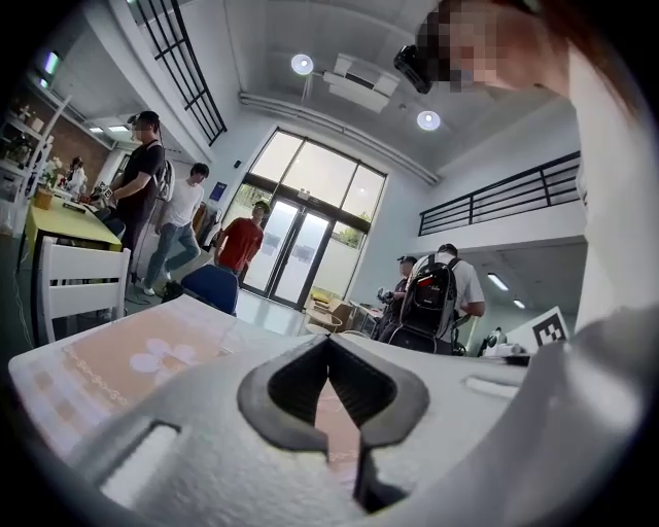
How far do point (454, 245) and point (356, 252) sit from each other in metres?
2.289

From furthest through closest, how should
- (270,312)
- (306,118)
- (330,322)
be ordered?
1. (306,118)
2. (270,312)
3. (330,322)

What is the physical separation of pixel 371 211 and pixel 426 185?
2206 millimetres

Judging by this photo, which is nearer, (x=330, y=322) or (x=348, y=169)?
(x=330, y=322)

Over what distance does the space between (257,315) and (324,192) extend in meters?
3.303

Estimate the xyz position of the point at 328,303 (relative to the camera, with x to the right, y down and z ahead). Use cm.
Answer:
(0.5, 98.4, 342.2)

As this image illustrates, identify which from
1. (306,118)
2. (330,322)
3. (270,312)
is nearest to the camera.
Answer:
(330,322)

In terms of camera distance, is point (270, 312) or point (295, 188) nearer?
point (270, 312)

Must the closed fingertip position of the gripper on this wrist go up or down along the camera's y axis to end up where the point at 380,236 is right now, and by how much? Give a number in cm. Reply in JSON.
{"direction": "up", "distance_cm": 65.4}

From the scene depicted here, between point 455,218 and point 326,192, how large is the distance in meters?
3.247

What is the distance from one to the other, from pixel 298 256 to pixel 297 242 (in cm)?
35.8

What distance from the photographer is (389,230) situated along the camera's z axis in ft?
12.892

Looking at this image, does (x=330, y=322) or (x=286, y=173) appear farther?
(x=286, y=173)

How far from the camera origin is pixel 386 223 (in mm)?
3924

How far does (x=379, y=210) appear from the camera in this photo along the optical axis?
390.4 centimetres

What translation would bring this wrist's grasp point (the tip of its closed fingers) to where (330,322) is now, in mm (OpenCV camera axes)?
(13, 1013, 2399)

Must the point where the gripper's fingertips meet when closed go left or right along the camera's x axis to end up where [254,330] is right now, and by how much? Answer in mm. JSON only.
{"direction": "left", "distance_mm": 321}

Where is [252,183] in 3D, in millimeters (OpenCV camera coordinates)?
(-1949, -1949, 3543)

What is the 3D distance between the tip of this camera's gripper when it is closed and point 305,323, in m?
2.730

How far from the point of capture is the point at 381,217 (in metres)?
3.908

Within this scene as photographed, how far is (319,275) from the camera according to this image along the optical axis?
151.68 inches

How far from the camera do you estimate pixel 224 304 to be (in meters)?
0.920

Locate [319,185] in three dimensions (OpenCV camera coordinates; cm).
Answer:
(-24.1, -196.8, 392.0)

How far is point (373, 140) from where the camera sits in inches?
136.14

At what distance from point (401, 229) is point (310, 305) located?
3077 mm

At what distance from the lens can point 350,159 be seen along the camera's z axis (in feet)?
13.415

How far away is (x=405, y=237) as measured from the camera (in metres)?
3.995
